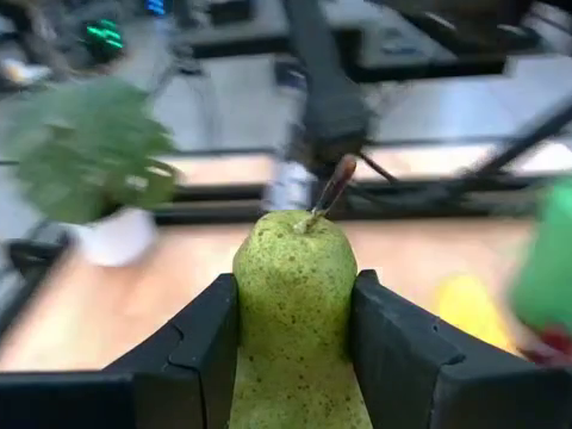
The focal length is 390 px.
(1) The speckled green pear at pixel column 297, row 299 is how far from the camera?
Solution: 9.2 centimeters.
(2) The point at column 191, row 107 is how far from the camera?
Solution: 293.7 centimeters.
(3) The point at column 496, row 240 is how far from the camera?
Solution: 46.7 centimeters.
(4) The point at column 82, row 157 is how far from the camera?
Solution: 33.5 centimeters.
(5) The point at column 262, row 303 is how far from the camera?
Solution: 9.4 centimeters.
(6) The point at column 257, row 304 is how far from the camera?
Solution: 9.4 centimeters.
